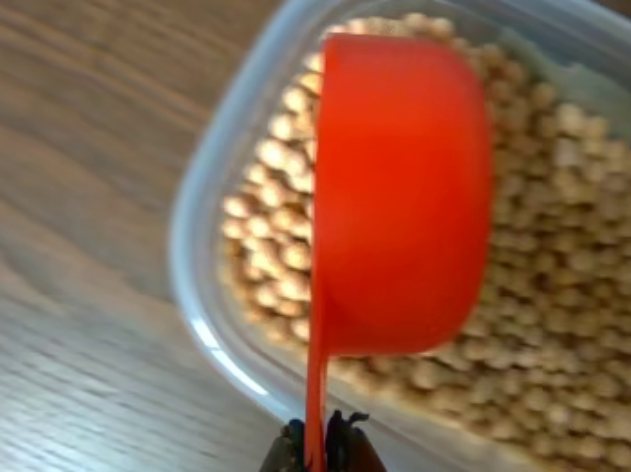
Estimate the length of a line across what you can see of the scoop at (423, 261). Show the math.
Physical span ≈ 3.0 cm
Edges: (312, 255), (484, 265)
Span in the image = sqrt((484 - 312)^2 + (265 - 255)^2) = 172 px
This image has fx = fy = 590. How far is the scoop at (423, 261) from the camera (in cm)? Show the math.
Distance = focal length * physical span / span in the image = 590 * 3.0 / 172 = 10.3 cm
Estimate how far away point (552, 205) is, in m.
0.160
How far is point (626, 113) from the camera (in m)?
0.147
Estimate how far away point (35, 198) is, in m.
0.207
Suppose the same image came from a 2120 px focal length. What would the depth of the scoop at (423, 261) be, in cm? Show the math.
Distance = focal length * physical span / span in the image = 2120 * 3.0 / 172 = 37.0 cm
